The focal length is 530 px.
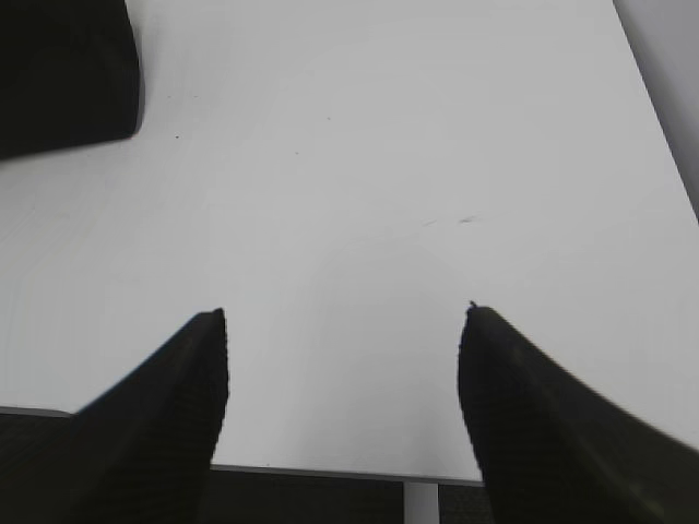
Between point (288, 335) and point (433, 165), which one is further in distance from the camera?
point (433, 165)

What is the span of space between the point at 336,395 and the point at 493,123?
252mm

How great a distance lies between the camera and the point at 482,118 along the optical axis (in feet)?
1.431

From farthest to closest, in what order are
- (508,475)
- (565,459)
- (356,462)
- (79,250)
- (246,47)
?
(246,47)
(79,250)
(356,462)
(508,475)
(565,459)

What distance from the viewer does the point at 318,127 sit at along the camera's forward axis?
0.429 meters

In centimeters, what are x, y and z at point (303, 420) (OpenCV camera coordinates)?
(-2.8, 10.2, 30.6)

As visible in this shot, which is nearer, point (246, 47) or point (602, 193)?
point (602, 193)

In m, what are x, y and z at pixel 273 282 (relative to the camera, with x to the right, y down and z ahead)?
(-0.052, 0.026, 0.353)

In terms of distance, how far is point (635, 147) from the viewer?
1.383 feet

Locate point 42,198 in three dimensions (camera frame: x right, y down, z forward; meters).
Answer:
(-0.223, -0.032, 0.389)

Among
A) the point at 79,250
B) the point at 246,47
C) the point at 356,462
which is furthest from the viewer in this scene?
the point at 246,47

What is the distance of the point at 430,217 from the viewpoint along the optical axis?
383 mm

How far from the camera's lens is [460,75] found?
46.2cm

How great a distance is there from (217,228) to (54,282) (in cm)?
10.9

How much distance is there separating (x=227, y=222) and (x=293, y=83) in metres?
0.148

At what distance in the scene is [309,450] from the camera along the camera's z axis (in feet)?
0.976

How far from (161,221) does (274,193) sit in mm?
82

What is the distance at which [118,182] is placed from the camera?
39.7 cm

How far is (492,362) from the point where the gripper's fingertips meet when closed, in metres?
0.035

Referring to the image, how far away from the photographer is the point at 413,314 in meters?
0.342

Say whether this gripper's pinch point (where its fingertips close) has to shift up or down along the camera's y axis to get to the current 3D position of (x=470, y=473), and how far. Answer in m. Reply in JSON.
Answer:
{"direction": "down", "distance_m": 0.100}

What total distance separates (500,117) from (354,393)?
25.6 centimetres

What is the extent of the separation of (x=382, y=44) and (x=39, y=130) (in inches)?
11.32

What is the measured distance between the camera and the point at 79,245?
1.207 feet

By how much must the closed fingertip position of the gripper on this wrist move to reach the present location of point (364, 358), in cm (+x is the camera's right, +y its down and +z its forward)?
(0.9, 4.5, 20.5)

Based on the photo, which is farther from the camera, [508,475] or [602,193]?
[602,193]

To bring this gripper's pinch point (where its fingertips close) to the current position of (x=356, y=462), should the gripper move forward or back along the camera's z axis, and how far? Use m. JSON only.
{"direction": "forward", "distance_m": 0.173}
